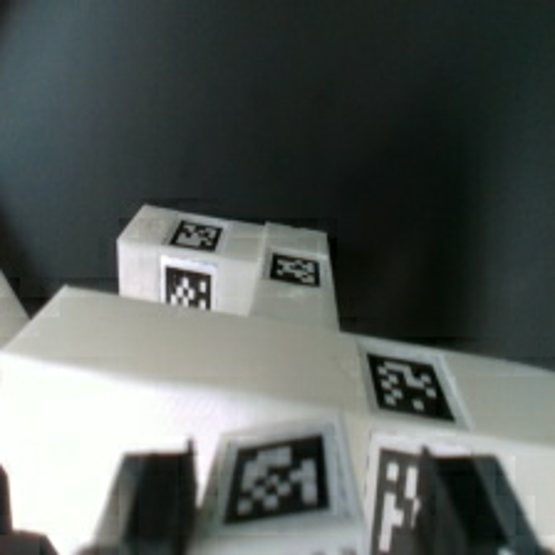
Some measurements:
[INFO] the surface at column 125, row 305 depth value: 12.0 centimetres
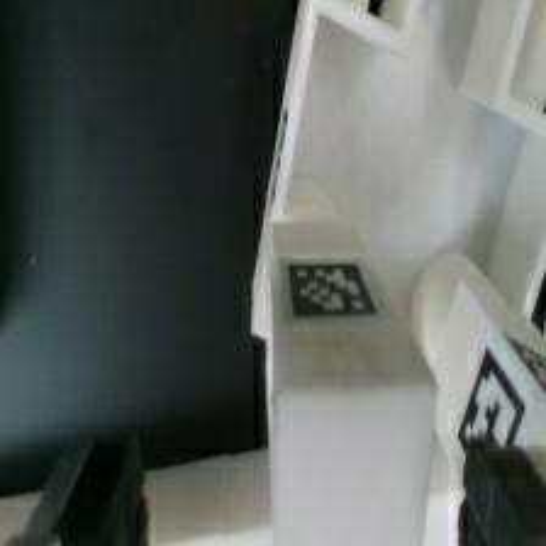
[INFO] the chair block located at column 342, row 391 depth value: 7.0 centimetres
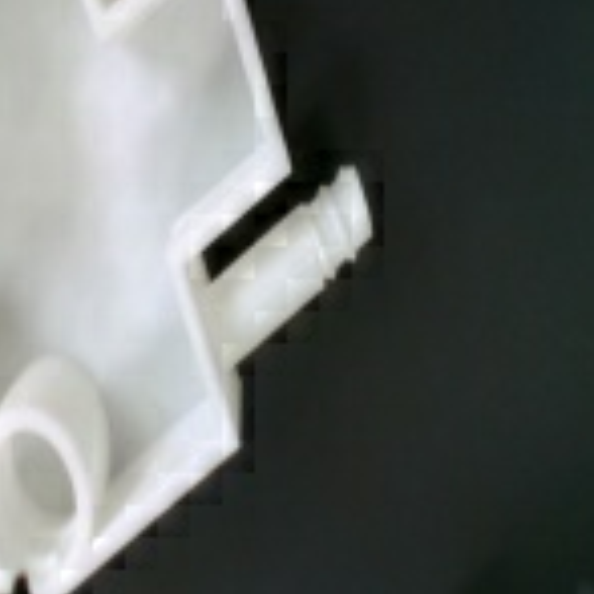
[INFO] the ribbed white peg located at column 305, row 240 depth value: 17.2 centimetres
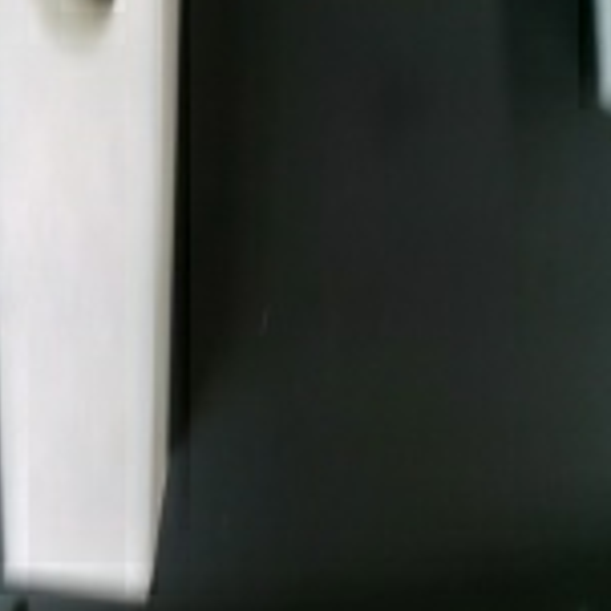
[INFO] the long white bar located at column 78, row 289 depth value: 12.1 centimetres
